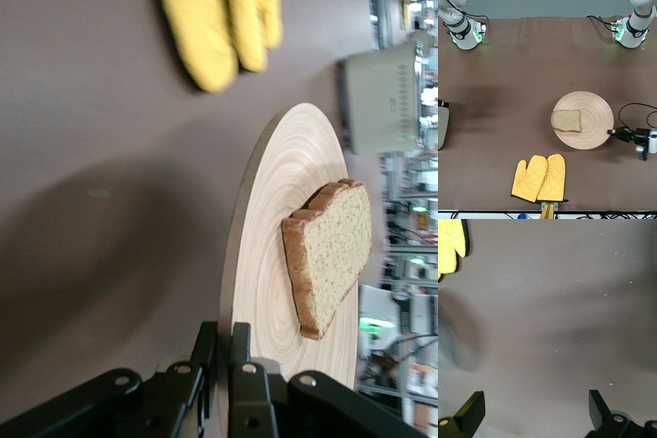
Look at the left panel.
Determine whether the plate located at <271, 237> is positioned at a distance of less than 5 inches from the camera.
no
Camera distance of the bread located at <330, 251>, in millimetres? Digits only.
298
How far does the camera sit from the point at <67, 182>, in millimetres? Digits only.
233
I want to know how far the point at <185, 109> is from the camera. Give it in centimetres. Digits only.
33.5
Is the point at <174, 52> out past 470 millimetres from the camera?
no
